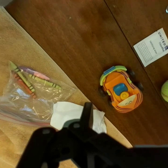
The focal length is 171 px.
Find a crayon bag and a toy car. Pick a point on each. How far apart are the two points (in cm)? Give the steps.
Crayon bag: pixel (27, 105), depth ≈ 41.5 cm
Toy car: pixel (122, 92), depth ≈ 40.7 cm
Difference in the image plane ≈ 23.3 cm
Depth difference = 41.5 - 40.7 = 0.8 cm
Straight-line distance = sqrt(difference in the image plane^2 + depth difference^2) = sqrt(23.3^2 + 0.8^2) = 23.3 cm
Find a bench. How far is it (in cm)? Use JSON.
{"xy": [62, 30], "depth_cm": 38.9}
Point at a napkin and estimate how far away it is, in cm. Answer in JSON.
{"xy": [68, 113], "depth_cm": 42.5}
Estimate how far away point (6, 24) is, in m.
0.372
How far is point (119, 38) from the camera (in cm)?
40.5
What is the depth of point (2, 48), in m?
0.389
